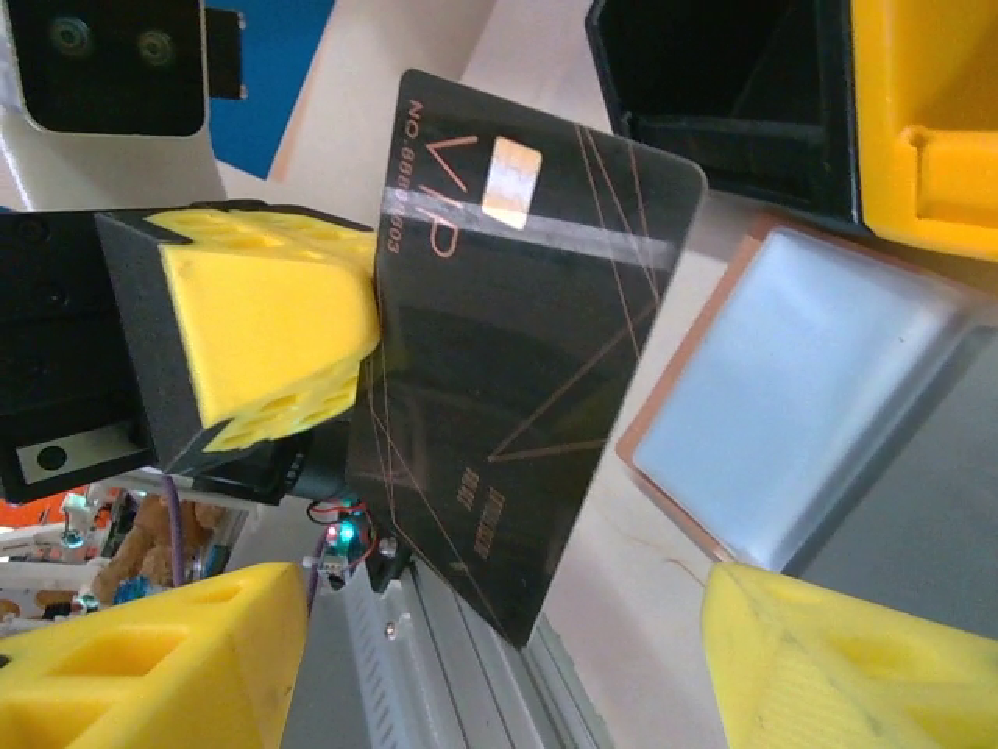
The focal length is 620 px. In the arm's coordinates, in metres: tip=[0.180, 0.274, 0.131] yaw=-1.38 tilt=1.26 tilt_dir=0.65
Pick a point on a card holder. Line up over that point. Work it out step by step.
Card holder: pixel (811, 406)
Spot straight below the gripper: (529, 597)
Gap right in the image ~ 0.001 m
Gap up in the image ~ 0.069 m
Image right, in the arm's axes = (cos(yaw), sin(yaw)) = (cos(-1.38), sin(-1.38)) = (0.190, -0.982)
Image up, in the arm's axes = (-sin(yaw), cos(yaw)) = (0.982, 0.190)
Move = gap right * image right + gap up * image up = 0.001 * (0.190, -0.982) + 0.069 * (0.982, 0.190) = (0.068, 0.012) m
New position = tip + move = (0.180, 0.274) + (0.068, 0.012) = (0.248, 0.286) m
Length of the move = sqrt(0.068**2 + 0.012**2) = 0.069 m
Lined up before the move (within 0.02 m)? 0.069 >= 0.02, so no
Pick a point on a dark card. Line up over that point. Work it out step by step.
Dark card: pixel (515, 359)
Spot straight below the gripper: (529, 597)
Gap right in the image ~ 0.018 m (measured parallel to the ground, though from here the point appears left of the landing spot)
Gap up in the image ~ 0.029 m
Image right, in the arm's axes = (cos(yaw), sin(yaw)) = (cos(-1.38), sin(-1.38)) = (0.190, -0.982)
Image up, in the arm's axes = (-sin(yaw), cos(yaw)) = (0.982, 0.190)
Move = gap right * image right + gap up * image up = 0.018 * (0.190, -0.982) + 0.029 * (0.982, 0.190) = (0.032, -0.012) m
New position = tip + move = (0.180, 0.274) + (0.032, -0.012) = (0.212, 0.262) m
Length of the move = sqrt(0.032**2 + (-0.012)**2) = 0.034 m
Lined up before the move (within 0.02 m)? 0.034 >= 0.02, so no
